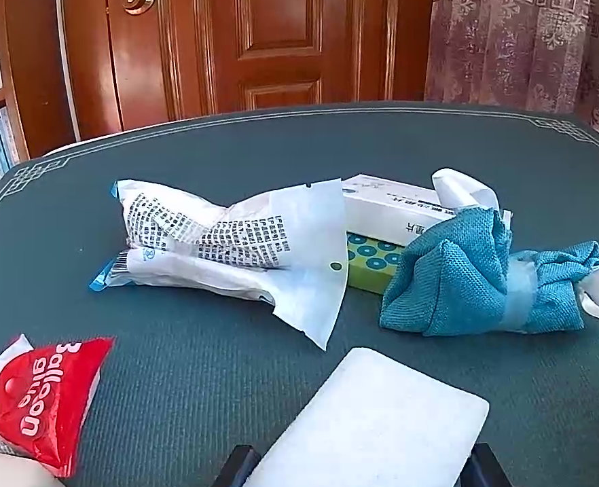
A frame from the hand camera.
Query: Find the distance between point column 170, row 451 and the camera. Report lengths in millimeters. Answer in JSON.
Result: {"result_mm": 140}
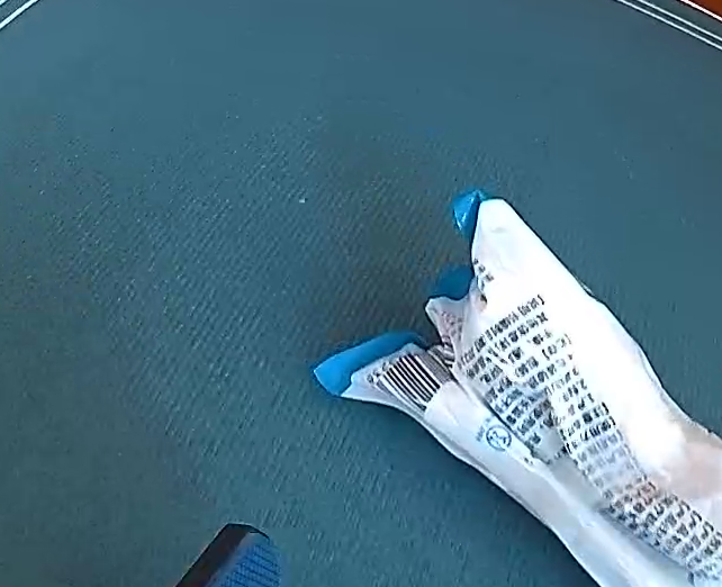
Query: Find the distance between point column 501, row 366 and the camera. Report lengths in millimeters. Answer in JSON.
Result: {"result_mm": 142}
